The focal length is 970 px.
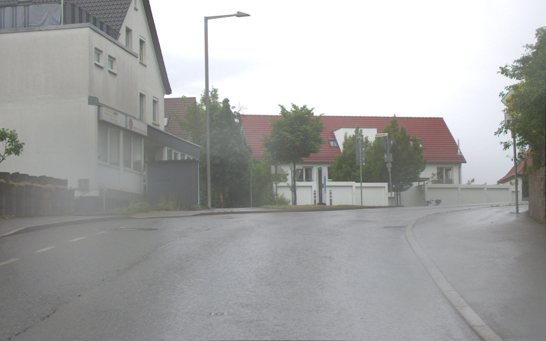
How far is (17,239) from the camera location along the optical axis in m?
16.7

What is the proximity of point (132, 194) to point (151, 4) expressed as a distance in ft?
41.3

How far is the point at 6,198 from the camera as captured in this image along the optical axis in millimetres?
22778

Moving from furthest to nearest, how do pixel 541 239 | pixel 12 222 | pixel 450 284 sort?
1. pixel 12 222
2. pixel 541 239
3. pixel 450 284

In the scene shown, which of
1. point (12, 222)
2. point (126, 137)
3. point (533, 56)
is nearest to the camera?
point (12, 222)

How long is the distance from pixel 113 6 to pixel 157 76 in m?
4.79

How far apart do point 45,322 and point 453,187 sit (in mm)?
70635

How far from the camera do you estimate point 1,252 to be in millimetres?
14241

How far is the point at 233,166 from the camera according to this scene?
6148 centimetres

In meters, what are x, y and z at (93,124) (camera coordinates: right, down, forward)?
(-6.54, -1.55, 35.96)

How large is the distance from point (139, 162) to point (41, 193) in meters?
15.3

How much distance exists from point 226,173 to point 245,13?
22.1 m

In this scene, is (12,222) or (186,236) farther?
(12,222)

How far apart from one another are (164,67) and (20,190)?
2629 centimetres

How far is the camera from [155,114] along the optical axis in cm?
4752

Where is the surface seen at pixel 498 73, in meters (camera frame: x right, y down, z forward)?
(5.66, -2.33, 24.31)

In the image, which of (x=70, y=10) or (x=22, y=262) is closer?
(x=22, y=262)

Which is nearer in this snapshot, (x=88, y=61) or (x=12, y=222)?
(x=12, y=222)

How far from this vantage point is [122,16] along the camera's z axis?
143 ft

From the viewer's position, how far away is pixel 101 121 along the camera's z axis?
35.9 m

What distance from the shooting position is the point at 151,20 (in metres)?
47.3

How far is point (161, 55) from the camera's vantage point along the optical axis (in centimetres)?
4883

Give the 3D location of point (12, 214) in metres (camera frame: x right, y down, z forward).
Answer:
(-6.01, 1.11, 22.66)
